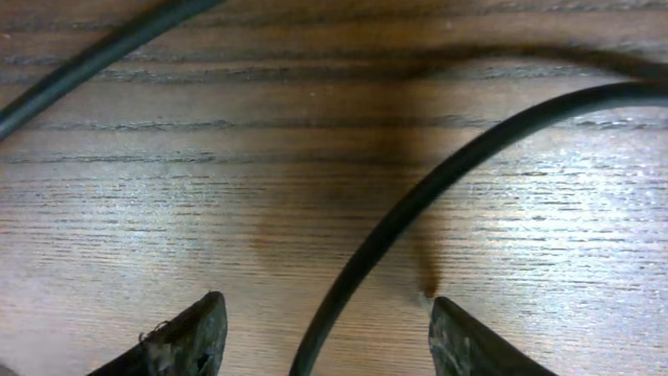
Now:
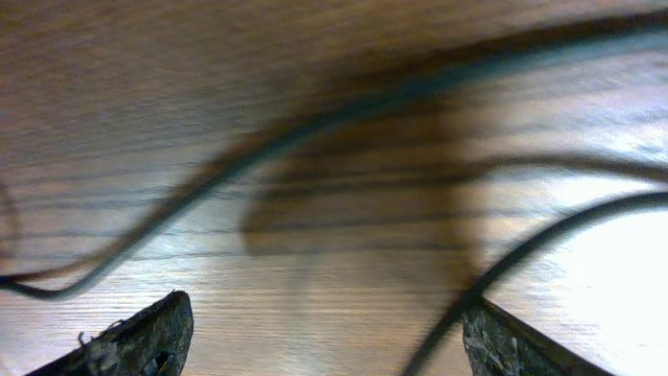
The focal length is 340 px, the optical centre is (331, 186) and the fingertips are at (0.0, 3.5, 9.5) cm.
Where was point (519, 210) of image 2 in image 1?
[483, 119]
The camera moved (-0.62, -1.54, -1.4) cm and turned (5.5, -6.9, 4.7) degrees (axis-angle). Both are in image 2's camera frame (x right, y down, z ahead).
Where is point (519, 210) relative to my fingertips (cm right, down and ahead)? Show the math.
Match in image 1: (483, 119)
Lens distortion: small
With the camera's turn undone = (483, 119) rotated by (-5.5, 6.9, -4.7) degrees = (527, 135)
Disparity in y = 135 − 210 = -75 px
Pixels from centre = 135 − 186 = -51 px
Depth = (focal length × move down − pixels from centre × move ahead) ÷ disparity = (340 × (-1.54) − (-51) × (-1.4)) ÷ (-75) = (-523.6 − 71.4) ÷ (-75) = -595 ÷ (-75) = 7.9 cm
Right of the camera = (x − centre x) × depth ÷ focal length = (519 − 331) × 7.9 ÷ 340 = 4.4 cm
Down from the camera = (y − centre y) × depth ÷ focal length = (210 − 186) × 7.9 ÷ 340 = 0.6 cm
From the fingertips = (right, down, depth) − fingertips = (4.4, 0.6, 7.9) − (0.0, 3.5, 9.5) = (4.4, -2.9, -1.6) cm
Between the fingers? no
